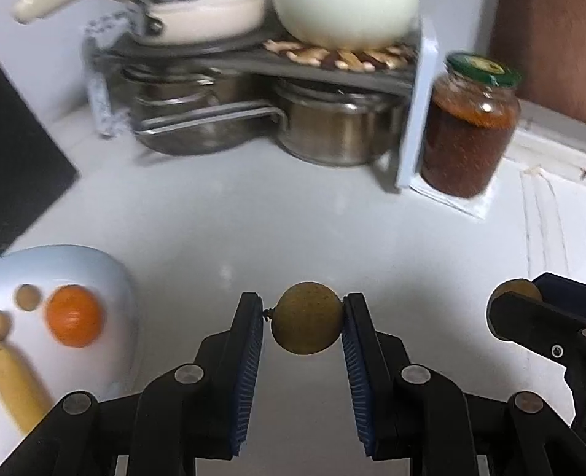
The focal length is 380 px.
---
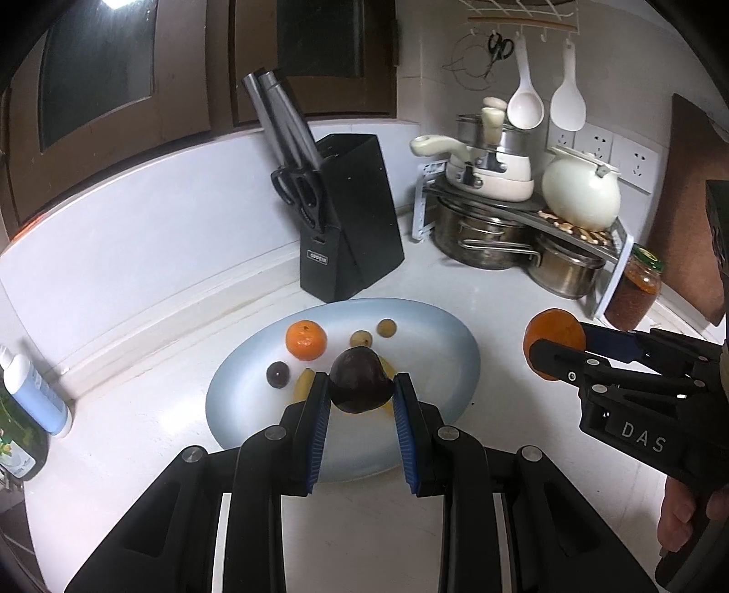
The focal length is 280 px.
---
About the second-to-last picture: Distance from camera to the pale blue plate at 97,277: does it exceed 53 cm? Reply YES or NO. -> NO
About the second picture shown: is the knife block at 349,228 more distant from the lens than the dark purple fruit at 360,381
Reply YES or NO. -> YES
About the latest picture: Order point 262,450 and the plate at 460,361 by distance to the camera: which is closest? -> point 262,450
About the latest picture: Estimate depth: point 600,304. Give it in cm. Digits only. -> 33.8
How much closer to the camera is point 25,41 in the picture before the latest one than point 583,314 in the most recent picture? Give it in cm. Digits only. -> 5.6
